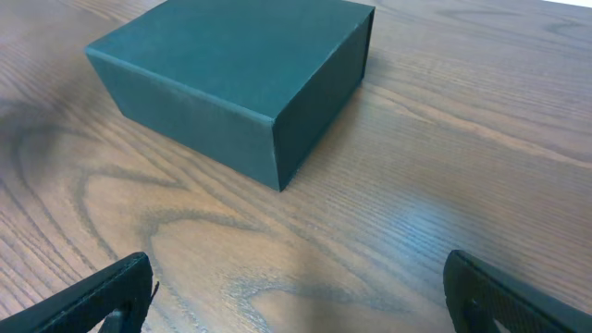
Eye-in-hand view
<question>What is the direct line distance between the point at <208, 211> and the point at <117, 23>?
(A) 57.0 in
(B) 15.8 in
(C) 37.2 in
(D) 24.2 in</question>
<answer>(B)</answer>
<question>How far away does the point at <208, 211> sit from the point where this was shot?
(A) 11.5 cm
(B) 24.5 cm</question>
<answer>(B)</answer>
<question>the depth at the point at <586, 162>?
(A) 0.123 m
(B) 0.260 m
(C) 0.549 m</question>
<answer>(B)</answer>
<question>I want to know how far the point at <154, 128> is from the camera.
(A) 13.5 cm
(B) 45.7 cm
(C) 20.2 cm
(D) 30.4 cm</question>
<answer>(D)</answer>
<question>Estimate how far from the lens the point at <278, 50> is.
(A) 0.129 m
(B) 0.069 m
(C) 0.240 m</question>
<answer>(C)</answer>
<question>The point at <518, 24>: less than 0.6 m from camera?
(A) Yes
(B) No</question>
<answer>(A)</answer>
